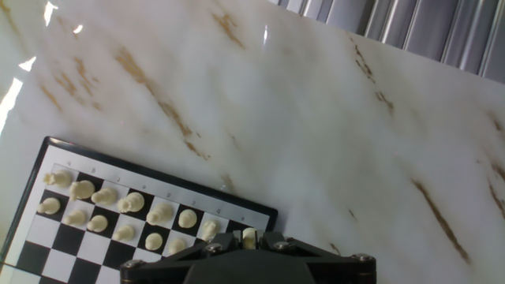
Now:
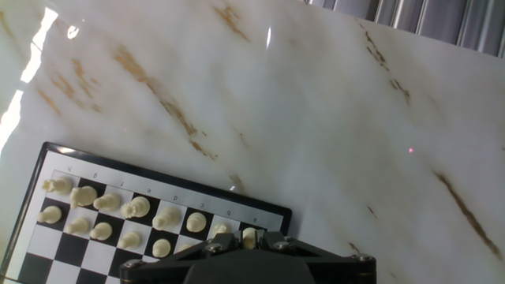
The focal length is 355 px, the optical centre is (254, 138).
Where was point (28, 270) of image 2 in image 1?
[27, 257]
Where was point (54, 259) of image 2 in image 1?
[52, 247]
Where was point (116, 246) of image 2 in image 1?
[111, 238]
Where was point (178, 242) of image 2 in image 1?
[170, 237]
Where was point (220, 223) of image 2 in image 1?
[210, 220]
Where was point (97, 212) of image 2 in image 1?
[94, 205]
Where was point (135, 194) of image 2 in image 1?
[130, 190]
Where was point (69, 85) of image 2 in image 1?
[71, 83]
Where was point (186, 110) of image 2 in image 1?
[182, 112]
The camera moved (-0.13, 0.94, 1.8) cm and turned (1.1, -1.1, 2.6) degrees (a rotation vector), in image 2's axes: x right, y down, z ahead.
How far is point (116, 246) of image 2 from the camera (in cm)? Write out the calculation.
Same point in image 1: (111, 238)
Lens distortion: small
Corrected for the turn = (111, 238) rotated by (-1.1, 1.1, -2.6) degrees = (123, 251)
Parallax in x = 123 - 116 = 7 px, too small to triangulate
Depth by eye ≈ 28.3 cm
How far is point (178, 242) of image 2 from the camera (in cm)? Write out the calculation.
Same point in image 1: (170, 237)
Lens distortion: small
Corrected for the turn = (170, 237) rotated by (-1.1, 1.1, -2.6) degrees = (181, 248)
Parallax in y = 248 - 242 = 6 px, too small to triangulate
Depth by eye ≈ 28.5 cm
